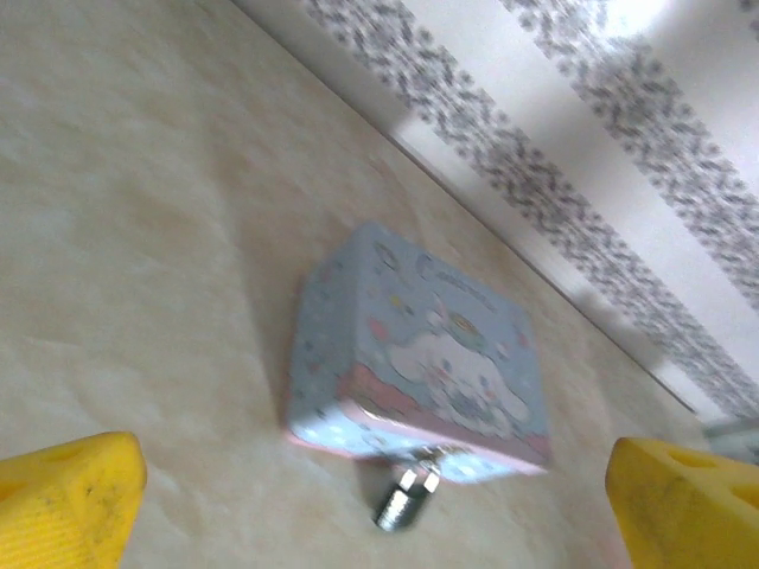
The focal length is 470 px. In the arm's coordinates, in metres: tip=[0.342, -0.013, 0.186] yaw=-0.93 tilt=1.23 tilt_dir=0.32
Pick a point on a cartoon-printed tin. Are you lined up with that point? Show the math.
Cartoon-printed tin: at (415, 360)
Going straight down, the gripper lands at: (102, 551)
Offset right in the image: about 0.114 m
Offset up in the image: about 0.101 m
Image right, in the arm's axes = (cos(yaw), sin(yaw)) = (cos(-0.93), sin(-0.93)) = (0.598, -0.802)
Image up, in the arm's axes = (-sin(yaw), cos(yaw)) = (0.802, 0.598)
Move = offset right * image right + offset up * image up = 0.114 * (0.598, -0.802) + 0.101 * (0.802, 0.598) = (0.149, -0.031) m
Target = tip + move = (0.342, -0.013) + (0.149, -0.031) = (0.491, -0.044) m
Length of the move = sqrt(0.149^2 + (-0.031)^2) = 0.152 m
Lined up (within 0.02 m)? 0.152 >= 0.02, so no
